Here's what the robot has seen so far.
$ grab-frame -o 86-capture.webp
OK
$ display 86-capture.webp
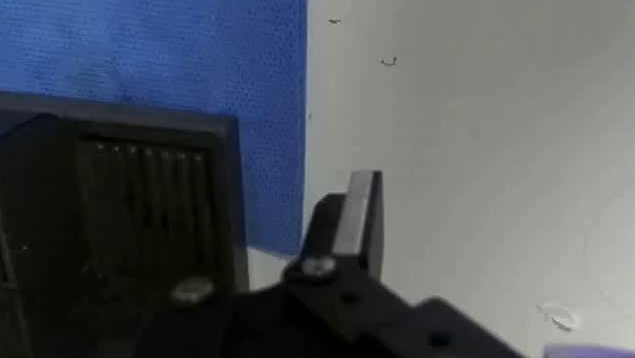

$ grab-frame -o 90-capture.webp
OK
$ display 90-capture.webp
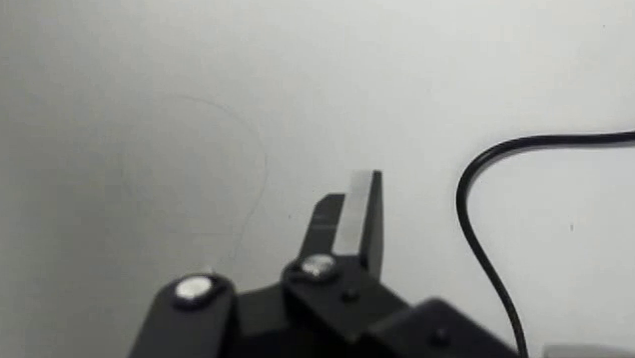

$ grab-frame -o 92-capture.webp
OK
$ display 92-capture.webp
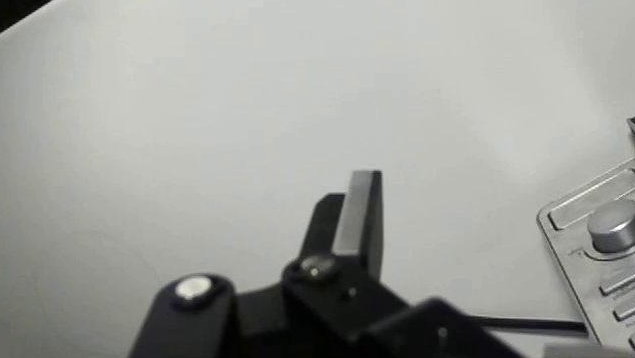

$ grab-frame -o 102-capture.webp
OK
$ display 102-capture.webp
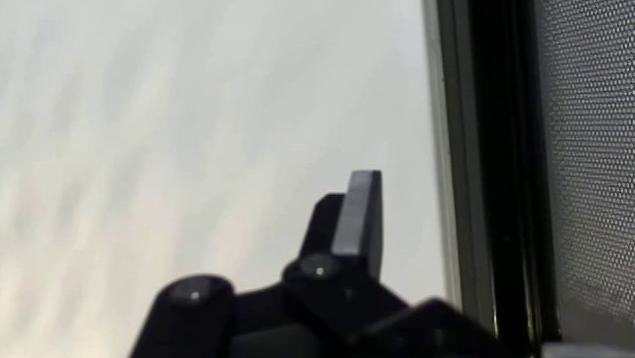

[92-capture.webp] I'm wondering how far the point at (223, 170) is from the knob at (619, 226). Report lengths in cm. roughly 24.8 cm
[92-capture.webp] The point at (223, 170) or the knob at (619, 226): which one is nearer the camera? The knob at (619, 226) is nearer.
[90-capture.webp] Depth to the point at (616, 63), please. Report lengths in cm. I'd estimate 41.3 cm.
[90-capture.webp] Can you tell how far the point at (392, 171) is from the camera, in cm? The camera is 43.6 cm from the point at (392, 171).
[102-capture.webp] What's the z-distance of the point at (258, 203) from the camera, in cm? That's 32.5 cm.
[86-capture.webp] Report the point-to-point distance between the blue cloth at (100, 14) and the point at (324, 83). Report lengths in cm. approx 13.4 cm
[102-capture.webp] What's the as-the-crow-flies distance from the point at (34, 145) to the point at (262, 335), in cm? Looks like 21.9 cm.
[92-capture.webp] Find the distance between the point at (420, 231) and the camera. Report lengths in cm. The depth is 46.0 cm.
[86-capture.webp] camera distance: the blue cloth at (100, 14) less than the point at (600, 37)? No
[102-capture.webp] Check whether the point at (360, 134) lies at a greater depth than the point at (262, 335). Yes
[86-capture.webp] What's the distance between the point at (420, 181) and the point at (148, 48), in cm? I'd say 17.4 cm.
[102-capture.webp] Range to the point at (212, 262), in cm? 32.2 cm from the camera.
